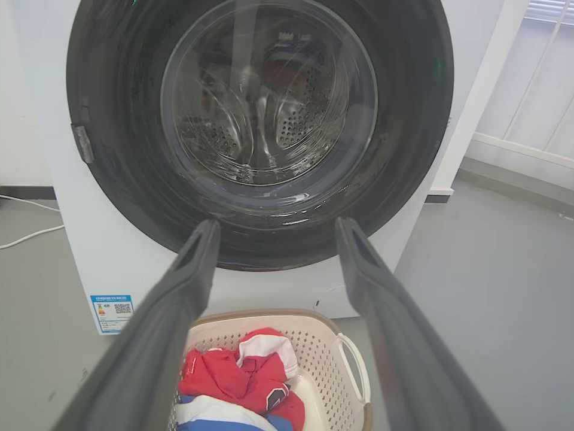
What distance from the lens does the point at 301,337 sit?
1.853ft

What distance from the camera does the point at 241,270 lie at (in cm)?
54.8

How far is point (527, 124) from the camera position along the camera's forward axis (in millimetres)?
1511

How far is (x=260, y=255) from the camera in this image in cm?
48.6

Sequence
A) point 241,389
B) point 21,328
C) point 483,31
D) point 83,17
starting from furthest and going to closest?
point 21,328
point 241,389
point 483,31
point 83,17

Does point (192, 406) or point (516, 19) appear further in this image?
point (516, 19)

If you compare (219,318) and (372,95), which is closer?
(372,95)

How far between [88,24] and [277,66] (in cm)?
22.1

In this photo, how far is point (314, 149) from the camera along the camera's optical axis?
1.606 feet

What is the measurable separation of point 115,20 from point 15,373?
2.109 feet

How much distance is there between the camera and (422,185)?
0.52m

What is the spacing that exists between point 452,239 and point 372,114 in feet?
2.90

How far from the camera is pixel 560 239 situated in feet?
3.86

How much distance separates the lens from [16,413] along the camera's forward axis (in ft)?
1.58

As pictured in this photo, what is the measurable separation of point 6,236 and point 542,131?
2.32 metres

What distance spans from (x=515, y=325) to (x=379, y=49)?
82.9cm

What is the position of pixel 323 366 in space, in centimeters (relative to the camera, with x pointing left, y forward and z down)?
(-6.7, 54.7, 27.9)

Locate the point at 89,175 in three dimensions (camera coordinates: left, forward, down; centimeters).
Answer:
(27.2, 40.2, -5.6)

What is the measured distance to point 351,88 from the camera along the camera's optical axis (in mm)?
416

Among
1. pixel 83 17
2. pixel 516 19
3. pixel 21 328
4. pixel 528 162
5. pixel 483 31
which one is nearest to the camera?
pixel 83 17

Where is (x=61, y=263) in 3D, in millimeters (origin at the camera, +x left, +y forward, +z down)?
(598, 773, 128)

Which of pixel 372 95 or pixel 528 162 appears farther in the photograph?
pixel 528 162

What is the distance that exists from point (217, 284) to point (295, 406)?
25.4 cm
